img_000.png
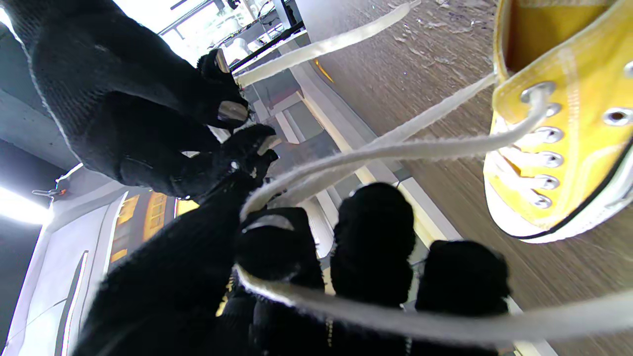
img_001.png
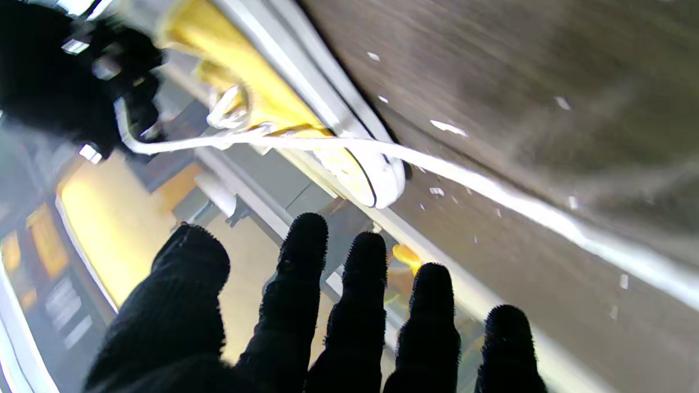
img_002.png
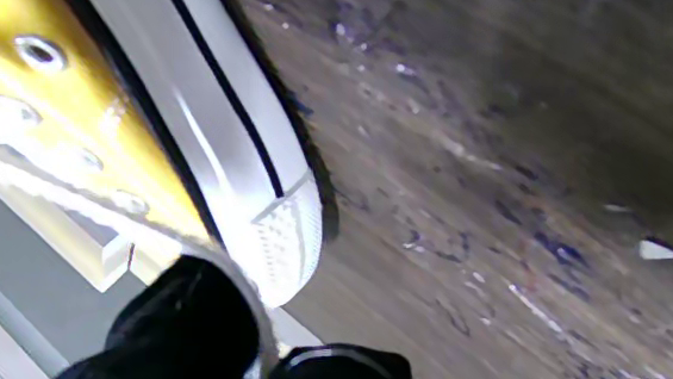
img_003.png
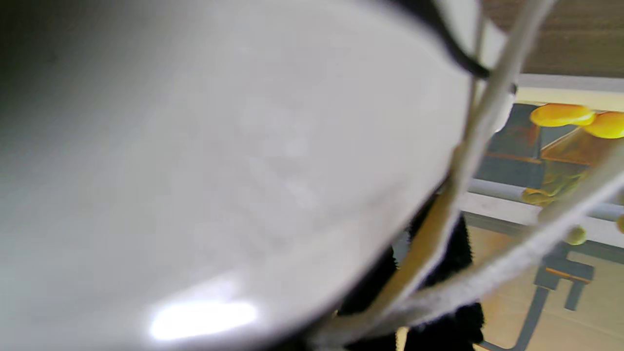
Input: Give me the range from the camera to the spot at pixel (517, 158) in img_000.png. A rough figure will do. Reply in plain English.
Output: I'd estimate 153 millimeters.
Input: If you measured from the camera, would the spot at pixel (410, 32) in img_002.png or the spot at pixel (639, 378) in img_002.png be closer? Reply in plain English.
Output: Pretty sure it's the spot at pixel (410, 32) in img_002.png.
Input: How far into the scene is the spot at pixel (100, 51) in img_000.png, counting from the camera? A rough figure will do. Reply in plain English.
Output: Close to 125 millimeters.
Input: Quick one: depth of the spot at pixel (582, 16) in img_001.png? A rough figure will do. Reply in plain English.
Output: I'd say 79 millimeters.
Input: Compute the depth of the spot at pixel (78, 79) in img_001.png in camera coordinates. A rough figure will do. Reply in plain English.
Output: It's roughly 220 millimeters from the lens.
